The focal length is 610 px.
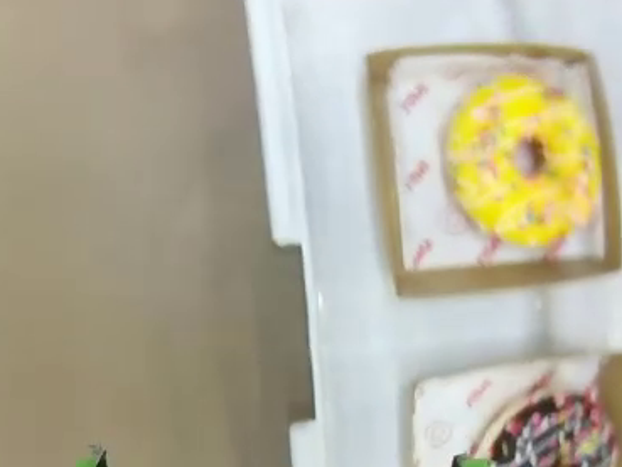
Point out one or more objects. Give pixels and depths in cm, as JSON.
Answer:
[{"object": "paper liner", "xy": [440, 430], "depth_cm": 34.1}]

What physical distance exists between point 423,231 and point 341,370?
0.300 feet

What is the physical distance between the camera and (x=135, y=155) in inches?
13.28

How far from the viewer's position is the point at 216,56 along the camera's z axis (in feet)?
1.120

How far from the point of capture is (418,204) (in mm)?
345

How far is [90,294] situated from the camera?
0.335 metres

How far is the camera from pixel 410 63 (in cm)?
33.1

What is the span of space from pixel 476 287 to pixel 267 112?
149mm

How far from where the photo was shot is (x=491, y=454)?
1.066 ft

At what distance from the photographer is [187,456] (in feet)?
1.122

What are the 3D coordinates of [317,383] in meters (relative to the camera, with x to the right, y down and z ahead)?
(0.004, 0.082, 0.328)

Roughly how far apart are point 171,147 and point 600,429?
30.3cm

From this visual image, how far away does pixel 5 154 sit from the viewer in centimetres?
32.9

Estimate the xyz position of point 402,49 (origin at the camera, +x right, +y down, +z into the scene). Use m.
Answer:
(0.050, -0.100, 0.320)

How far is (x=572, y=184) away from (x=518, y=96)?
2.25 inches
